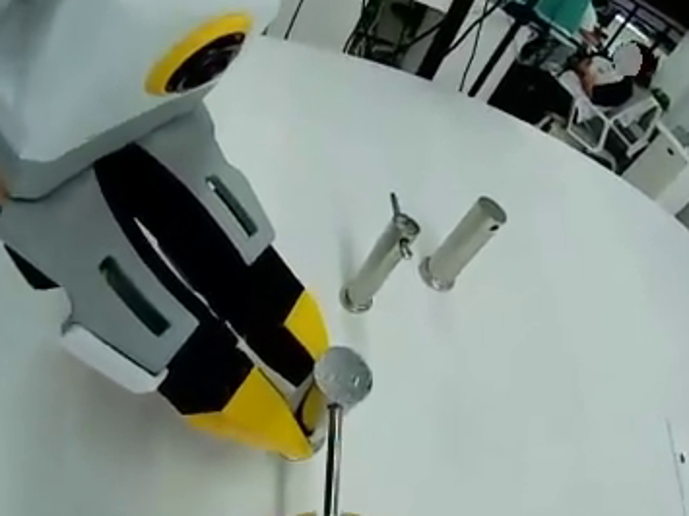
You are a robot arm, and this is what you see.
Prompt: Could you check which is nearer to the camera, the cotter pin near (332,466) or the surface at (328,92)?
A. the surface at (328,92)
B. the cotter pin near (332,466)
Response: B

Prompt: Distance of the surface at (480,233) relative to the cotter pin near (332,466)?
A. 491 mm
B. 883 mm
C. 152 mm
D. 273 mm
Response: C

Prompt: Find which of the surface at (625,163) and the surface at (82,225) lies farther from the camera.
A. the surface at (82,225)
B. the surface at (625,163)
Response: B

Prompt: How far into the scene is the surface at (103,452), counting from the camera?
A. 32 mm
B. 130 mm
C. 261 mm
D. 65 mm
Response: B

